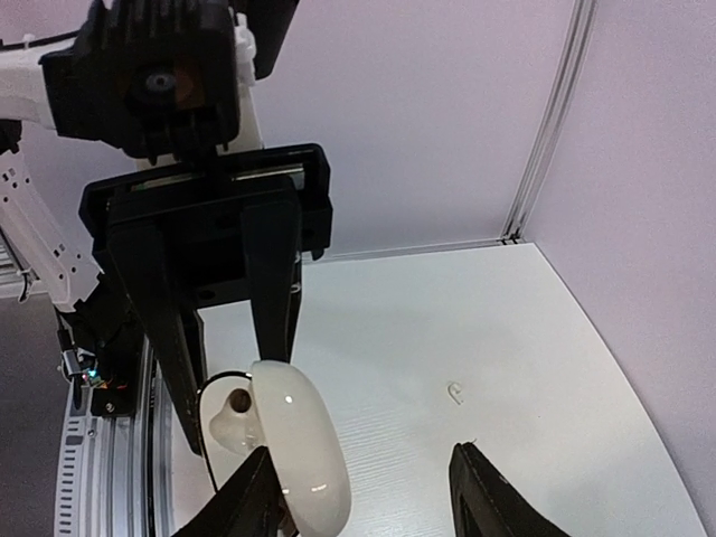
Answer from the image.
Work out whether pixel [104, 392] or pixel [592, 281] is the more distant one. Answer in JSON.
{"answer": "pixel [592, 281]"}
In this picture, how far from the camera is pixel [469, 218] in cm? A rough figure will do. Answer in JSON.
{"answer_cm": 78}
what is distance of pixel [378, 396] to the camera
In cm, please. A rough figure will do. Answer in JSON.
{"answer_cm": 49}
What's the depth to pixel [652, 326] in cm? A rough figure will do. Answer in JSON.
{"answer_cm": 47}
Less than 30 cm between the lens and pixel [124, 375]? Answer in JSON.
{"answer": false}
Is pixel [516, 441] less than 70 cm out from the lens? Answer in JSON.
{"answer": true}
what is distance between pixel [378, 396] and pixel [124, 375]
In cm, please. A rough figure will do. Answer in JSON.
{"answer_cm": 35}
